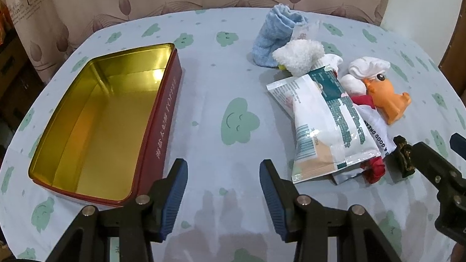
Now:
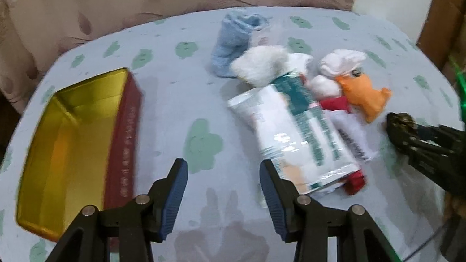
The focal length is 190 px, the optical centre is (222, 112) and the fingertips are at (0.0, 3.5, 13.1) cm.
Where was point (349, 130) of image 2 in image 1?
[373, 123]
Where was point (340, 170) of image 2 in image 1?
[364, 154]
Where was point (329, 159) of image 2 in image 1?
[355, 142]
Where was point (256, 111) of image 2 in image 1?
[293, 94]
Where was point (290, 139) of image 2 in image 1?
[322, 121]
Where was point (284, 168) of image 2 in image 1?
[315, 145]
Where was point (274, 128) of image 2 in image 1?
[308, 110]
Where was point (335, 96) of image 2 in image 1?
[362, 93]
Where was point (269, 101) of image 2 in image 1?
[305, 87]
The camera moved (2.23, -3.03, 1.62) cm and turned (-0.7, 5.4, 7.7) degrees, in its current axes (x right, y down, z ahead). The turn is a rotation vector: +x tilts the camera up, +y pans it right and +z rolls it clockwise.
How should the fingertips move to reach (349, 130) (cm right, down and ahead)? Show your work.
In image 1: (373, 123)
Lens distortion: too large to triangulate
Depth by eye ~ 16.2 cm
Right of the camera ~ 13.0 cm
Down from the camera ~ 1.8 cm
Offset = (right, down, depth) - fingertips = (13.0, 1.8, 16.2) - (0.0, 3.5, 13.1) = (13.0, -1.7, 3.1) cm
Is that point where the fingertips would close? no
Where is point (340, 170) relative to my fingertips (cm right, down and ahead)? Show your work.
In image 1: (364, 154)
Lens distortion: too large to triangulate
Depth by eye ~ 13.8 cm
Right of the camera ~ 10.3 cm
Down from the camera ~ 5.1 cm
Offset = (right, down, depth) - fingertips = (10.3, 5.1, 13.8) - (0.0, 3.5, 13.1) = (10.3, 1.6, 0.7) cm
Is that point where the fingertips would close? no
